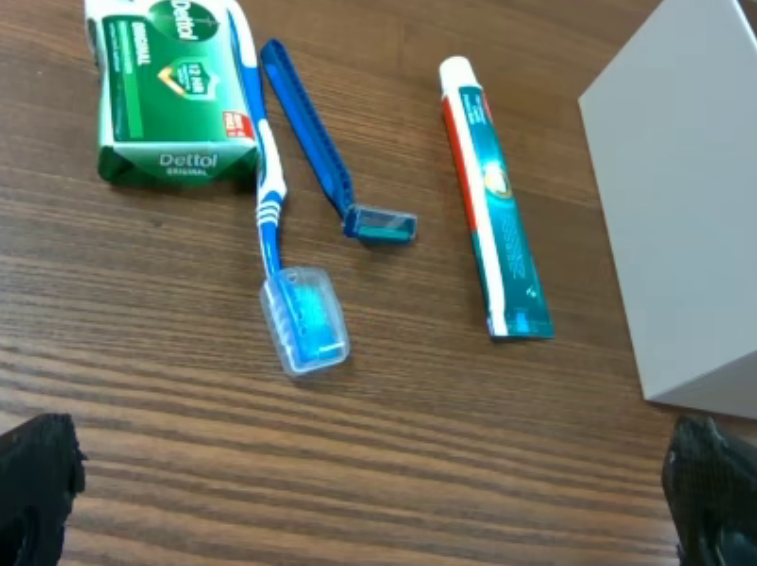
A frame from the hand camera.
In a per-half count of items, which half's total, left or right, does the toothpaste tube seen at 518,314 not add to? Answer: left
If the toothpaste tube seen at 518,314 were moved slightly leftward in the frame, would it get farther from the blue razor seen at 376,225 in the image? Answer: no
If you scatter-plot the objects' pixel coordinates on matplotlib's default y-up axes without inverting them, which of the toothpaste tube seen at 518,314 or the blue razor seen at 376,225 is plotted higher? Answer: the toothpaste tube
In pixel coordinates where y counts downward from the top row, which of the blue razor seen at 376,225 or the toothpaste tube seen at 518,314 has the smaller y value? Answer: the blue razor
